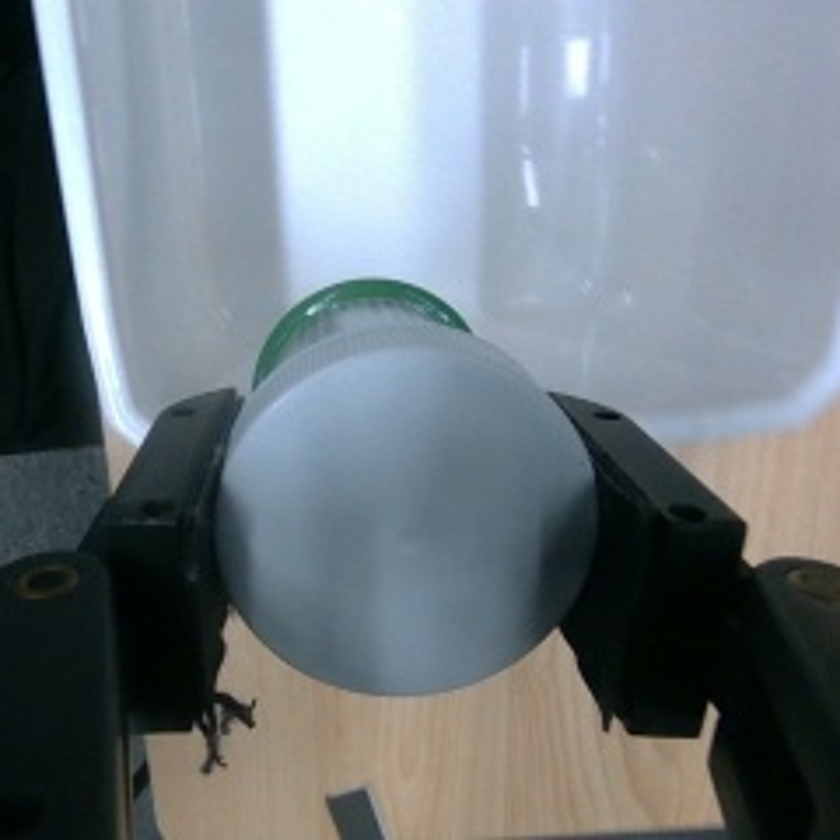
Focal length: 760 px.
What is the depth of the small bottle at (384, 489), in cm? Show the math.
Physical size ≈ 4.1 cm
Opposite edges: (232, 434), (587, 563)
Size in the image = √((587 − 232)² + (563 − 434)²) = 378 px
Depth = focal length × physical size ÷ size in the image = 760 × 4.1 ÷ 378 = 8.2 cm
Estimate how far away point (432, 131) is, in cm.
28.0
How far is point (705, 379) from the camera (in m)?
0.31
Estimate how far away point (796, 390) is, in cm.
31.3
